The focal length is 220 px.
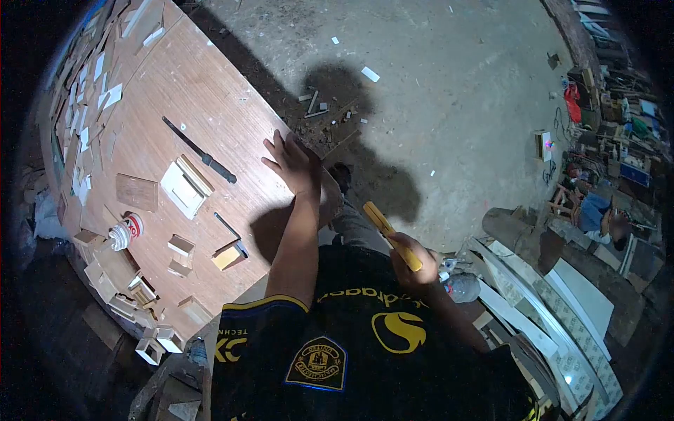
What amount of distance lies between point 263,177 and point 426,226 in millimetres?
1335

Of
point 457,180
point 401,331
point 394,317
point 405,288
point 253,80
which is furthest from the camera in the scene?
point 457,180

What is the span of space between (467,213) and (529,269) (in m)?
0.869

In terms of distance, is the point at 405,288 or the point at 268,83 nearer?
the point at 405,288

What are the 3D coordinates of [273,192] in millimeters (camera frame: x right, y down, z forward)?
(-191, -65, 523)

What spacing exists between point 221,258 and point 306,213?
32.0 centimetres

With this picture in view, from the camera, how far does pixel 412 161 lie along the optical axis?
1.360 metres

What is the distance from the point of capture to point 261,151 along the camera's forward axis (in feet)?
1.562

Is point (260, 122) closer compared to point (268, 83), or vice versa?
point (260, 122)

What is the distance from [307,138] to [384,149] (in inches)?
18.68

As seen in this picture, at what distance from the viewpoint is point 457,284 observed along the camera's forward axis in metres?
1.652

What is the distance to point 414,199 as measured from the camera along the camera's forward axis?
4.796 ft

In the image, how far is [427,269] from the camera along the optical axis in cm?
32.6

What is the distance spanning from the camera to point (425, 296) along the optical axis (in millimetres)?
349

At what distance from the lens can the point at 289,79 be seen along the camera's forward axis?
3.387 feet

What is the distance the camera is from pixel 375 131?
4.092ft

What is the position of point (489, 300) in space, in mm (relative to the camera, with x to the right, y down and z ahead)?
(1377, 810, 1683)

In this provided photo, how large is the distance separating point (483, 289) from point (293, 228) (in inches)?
81.96

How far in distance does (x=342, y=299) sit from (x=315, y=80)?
1.182 meters

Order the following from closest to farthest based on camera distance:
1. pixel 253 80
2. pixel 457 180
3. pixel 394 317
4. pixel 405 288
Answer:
pixel 394 317
pixel 405 288
pixel 253 80
pixel 457 180

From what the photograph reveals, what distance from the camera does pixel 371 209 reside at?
0.364 m

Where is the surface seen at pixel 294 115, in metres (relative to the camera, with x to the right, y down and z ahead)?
(-0.311, -0.590, 1.117)

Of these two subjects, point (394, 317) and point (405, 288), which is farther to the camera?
point (405, 288)
